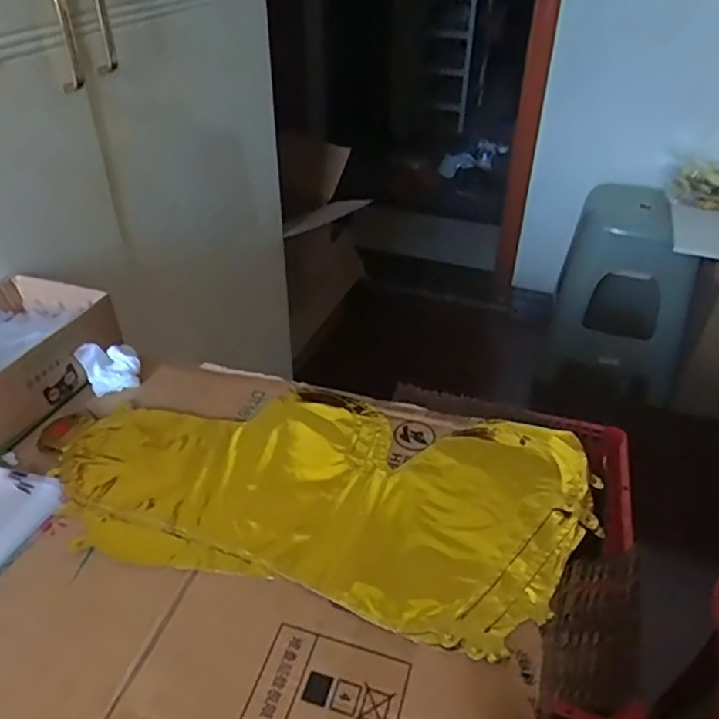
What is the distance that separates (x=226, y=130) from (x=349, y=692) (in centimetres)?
117.2

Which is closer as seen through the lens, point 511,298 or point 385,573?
point 385,573

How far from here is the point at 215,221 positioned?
4.661 ft

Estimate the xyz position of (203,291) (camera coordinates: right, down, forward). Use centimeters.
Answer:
(-38.4, -16.8, 152.1)

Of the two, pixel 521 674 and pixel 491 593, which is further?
pixel 491 593

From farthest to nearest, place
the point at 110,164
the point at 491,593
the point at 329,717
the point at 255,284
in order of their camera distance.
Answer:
1. the point at 255,284
2. the point at 110,164
3. the point at 491,593
4. the point at 329,717

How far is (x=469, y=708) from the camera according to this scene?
378 millimetres

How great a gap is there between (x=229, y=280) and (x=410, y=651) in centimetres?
120.7

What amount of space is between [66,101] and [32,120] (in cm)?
4.5

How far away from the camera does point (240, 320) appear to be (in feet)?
5.086

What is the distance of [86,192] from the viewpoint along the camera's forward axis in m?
0.764

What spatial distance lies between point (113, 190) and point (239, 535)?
1.786 ft

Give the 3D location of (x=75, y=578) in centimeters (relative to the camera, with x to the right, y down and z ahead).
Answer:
(-20.3, 15.7, 44.1)

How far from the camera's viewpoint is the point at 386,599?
1.433ft

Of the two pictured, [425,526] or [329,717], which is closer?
[329,717]

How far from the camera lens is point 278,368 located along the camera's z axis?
1603 millimetres

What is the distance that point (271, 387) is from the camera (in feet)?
2.033

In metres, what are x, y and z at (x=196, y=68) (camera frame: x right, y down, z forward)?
(-0.323, -0.576, 1.223)

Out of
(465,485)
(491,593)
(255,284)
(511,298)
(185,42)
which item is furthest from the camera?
(511,298)

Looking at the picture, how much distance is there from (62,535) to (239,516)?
13.3 cm

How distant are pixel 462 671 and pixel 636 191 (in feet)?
6.669

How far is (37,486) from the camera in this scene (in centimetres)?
50.9

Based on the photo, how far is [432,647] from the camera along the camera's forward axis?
1.333ft
